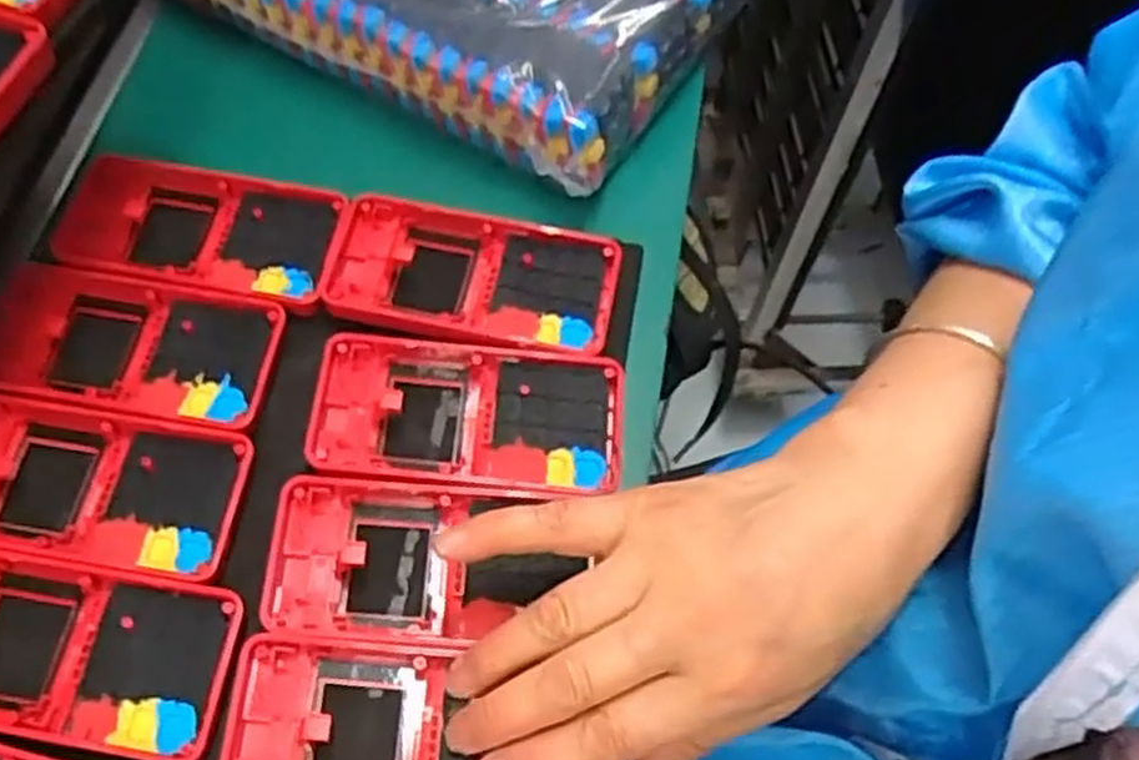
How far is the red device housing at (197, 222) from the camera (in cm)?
40.4
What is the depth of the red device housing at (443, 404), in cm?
36.4
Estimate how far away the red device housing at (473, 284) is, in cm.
39.1
